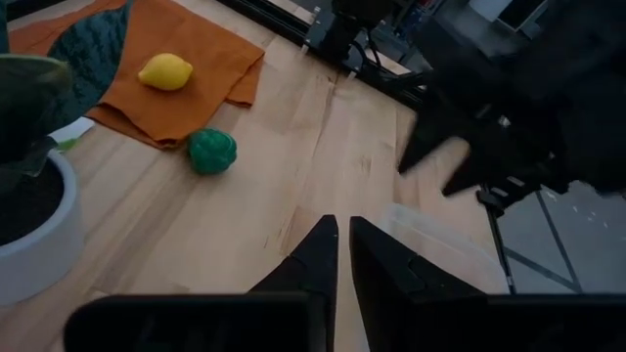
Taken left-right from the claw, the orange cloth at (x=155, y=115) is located 19.4 cm to the left.
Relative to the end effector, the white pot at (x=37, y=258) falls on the left.
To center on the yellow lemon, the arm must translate left.
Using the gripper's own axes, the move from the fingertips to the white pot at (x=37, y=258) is 18.5 cm to the left, 5.9 cm down and 7.1 cm forward.
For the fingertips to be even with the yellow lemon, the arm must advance 29.6 cm.
